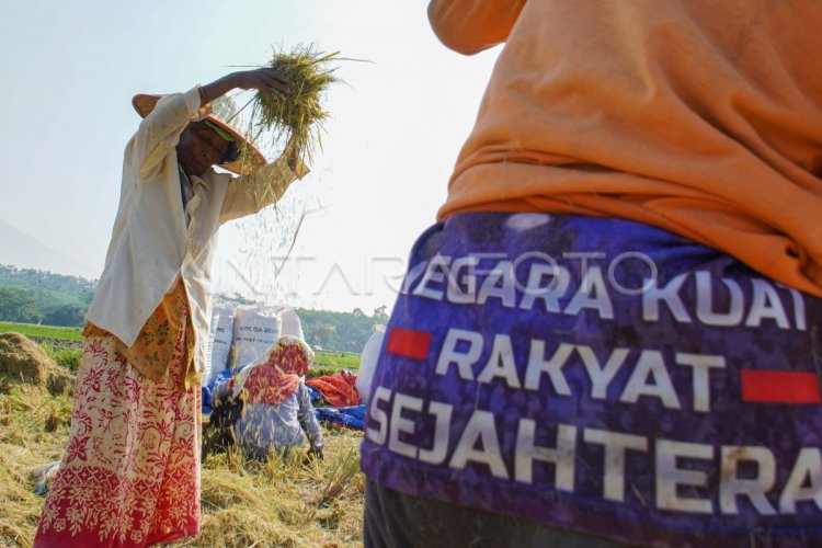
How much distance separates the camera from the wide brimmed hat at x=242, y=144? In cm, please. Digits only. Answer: 314
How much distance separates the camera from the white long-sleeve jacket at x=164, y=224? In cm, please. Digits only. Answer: 291
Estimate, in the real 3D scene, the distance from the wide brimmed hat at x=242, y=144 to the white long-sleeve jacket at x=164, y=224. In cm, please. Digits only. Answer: 43
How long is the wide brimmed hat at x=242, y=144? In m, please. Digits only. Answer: 0.52
